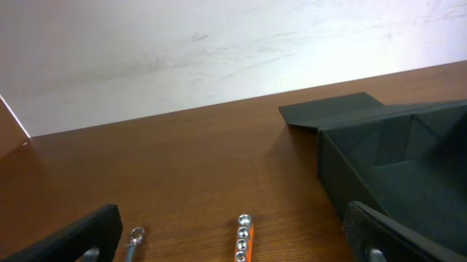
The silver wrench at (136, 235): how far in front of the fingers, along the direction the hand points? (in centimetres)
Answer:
~14.0 cm.
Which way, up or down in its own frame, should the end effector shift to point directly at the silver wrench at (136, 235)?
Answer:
Down.
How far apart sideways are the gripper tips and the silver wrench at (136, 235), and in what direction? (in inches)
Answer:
4.9 in left.
